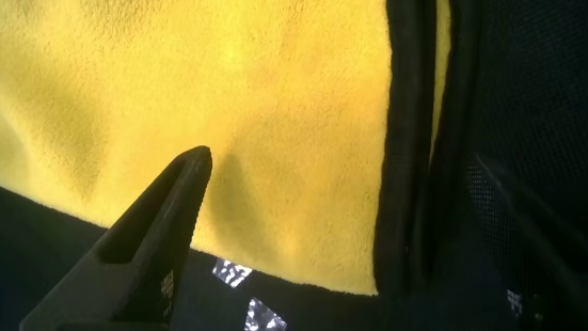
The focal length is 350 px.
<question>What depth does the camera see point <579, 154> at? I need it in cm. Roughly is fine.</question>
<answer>12 cm.</answer>
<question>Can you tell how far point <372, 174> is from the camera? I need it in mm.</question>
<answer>134 mm.</answer>
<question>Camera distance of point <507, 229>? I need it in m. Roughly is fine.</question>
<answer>0.09 m.</answer>
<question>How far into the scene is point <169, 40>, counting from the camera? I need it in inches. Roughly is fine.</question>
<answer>6 in.</answer>
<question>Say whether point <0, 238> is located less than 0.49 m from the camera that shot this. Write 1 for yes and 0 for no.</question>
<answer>1</answer>
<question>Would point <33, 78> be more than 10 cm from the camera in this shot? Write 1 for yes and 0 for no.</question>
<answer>1</answer>
